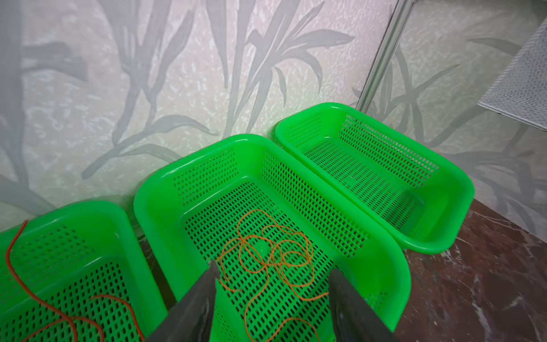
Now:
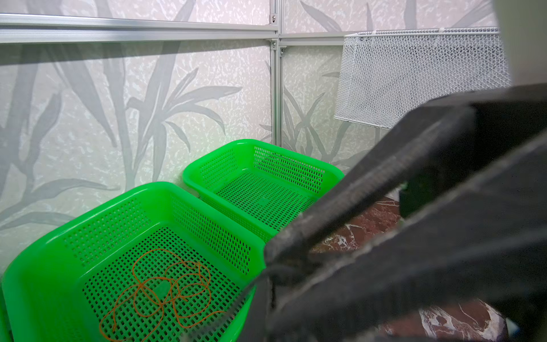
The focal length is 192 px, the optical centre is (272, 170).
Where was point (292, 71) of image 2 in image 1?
[420, 26]
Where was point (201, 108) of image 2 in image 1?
[310, 57]
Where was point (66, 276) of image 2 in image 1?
[171, 211]
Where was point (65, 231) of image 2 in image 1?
[173, 169]
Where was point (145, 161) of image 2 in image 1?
[246, 110]
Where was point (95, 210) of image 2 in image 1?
[197, 153]
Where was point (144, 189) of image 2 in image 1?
[240, 141]
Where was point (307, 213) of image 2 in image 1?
moved
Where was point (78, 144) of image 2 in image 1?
[197, 78]
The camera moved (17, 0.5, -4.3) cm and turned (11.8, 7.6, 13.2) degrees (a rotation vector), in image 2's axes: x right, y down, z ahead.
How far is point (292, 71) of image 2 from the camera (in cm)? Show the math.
In image 1: (420, 26)
Lens distortion: small, but non-square pixels can throw off triangulation
Depth ~ 65.8 cm
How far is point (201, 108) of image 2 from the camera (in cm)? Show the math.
In image 1: (310, 57)
Lens distortion: small, but non-square pixels can throw off triangulation
Depth ~ 51.7 cm
